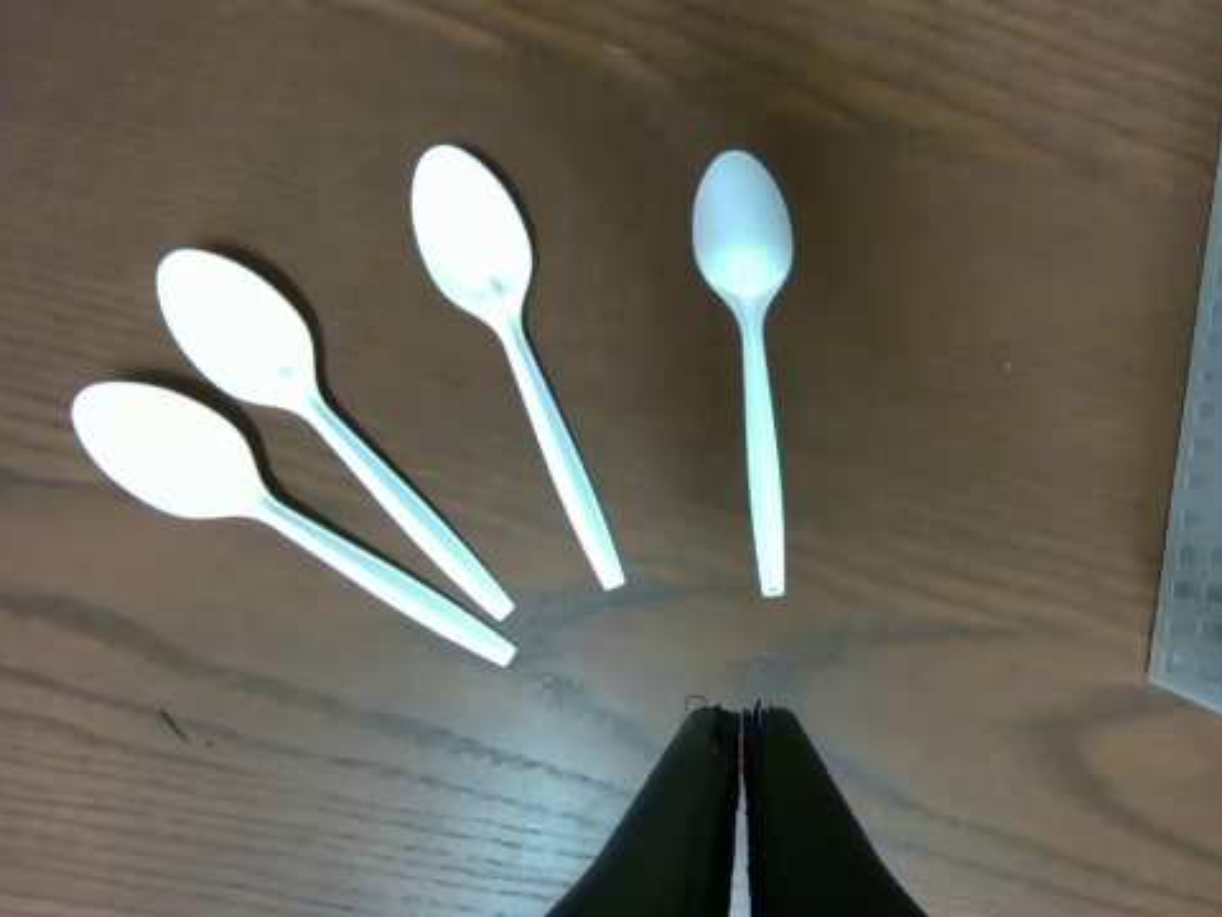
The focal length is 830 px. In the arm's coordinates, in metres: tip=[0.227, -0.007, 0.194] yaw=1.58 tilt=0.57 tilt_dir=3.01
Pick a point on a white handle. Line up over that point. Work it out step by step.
White handle: at (388, 584)
Spot straight below the gripper: (675, 615)
Error right in the picture ≈ -0.102 m
Error up in the picture ≈ 0.010 m
Picture right, in the arm's axes = (cos(yaw), sin(yaw)) = (cos(1.58), sin(1.58)) = (-0.009, 1.000)
Picture up, in the arm's axes = (-sin(yaw), cos(yaw)) = (-1.000, -0.009)
Move = error right × picture right + error up × picture up = -0.102 × (-0.009, 1.000) + 0.010 × (-1.000, -0.009) = (-0.009, -0.102) m
Target = tip + move = (0.227, -0.007) + (-0.009, -0.102) = (0.218, -0.109) m
Distance to move = √((-0.009)² + (-0.102)²) = 0.102 m
Lined up already (within 0.02 m)? 0.102 ≥ 0.02, so no
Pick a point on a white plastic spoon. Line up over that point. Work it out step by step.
White plastic spoon: at (235, 322)
Spot straight below the gripper: (675, 615)
Error right in the picture ≈ -0.158 m
Error up in the picture ≈ 0.101 m
Picture right, in the arm's axes = (cos(yaw), sin(yaw)) = (cos(1.58), sin(1.58)) = (-0.009, 1.000)
Picture up, in the arm's axes = (-sin(yaw), cos(yaw)) = (-1.000, -0.009)
Move = error right × picture right + error up × picture up = -0.158 × (-0.009, 1.000) + 0.101 × (-1.000, -0.009) = (-0.100, -0.159) m
Target = tip + move = (0.227, -0.007) + (-0.100, -0.159) = (0.127, -0.166) m
Distance to move = √((-0.100)² + (-0.159)²) = 0.188 m
Lined up already (within 0.02 m)? 0.188 ≥ 0.02, so no
